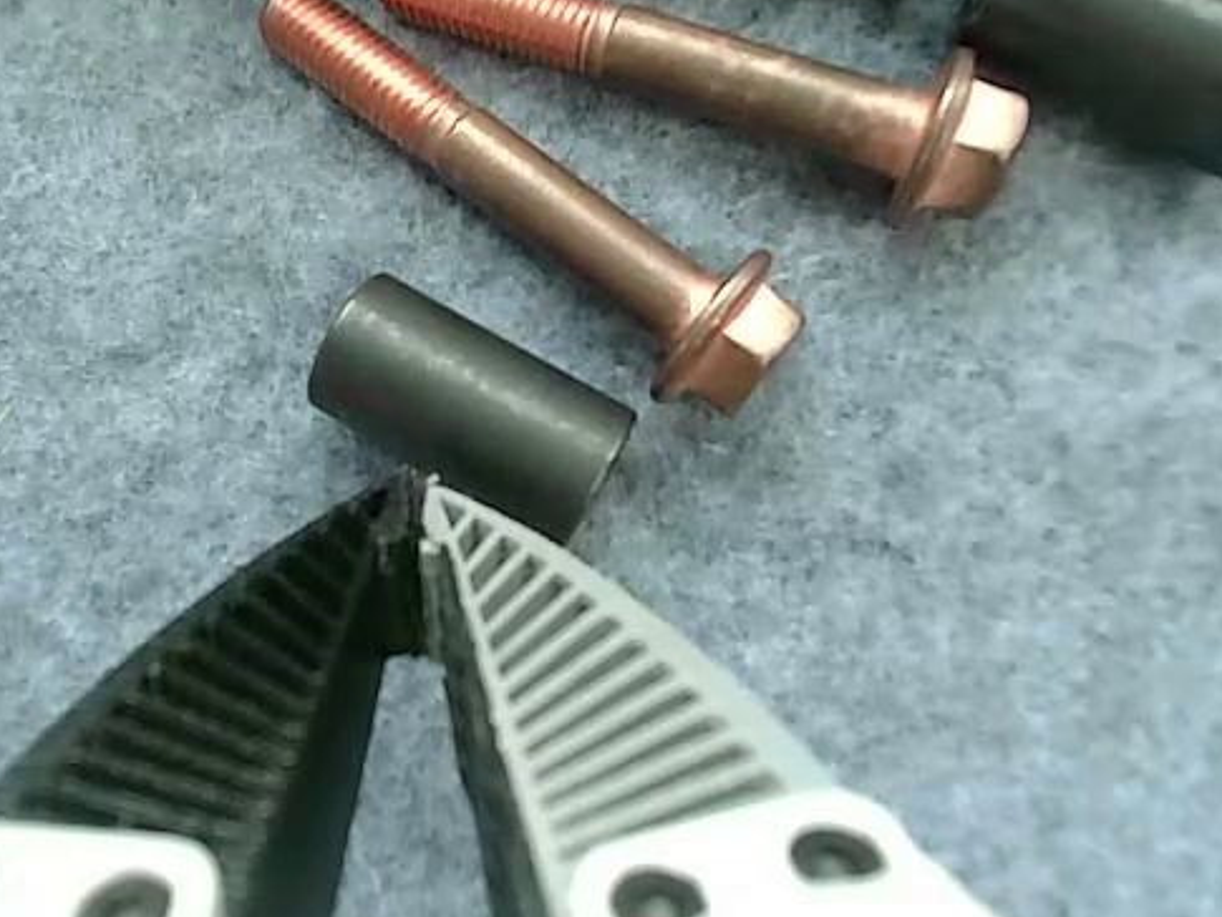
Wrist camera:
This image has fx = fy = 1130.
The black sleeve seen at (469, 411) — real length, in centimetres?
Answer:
3.4 centimetres.
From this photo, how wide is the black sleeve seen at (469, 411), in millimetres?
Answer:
17 millimetres.
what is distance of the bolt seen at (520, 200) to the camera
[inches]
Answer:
5.2 inches.
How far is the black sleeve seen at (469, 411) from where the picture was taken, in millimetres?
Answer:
123 millimetres.
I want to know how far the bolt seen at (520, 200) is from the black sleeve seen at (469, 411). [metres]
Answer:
0.026 metres.
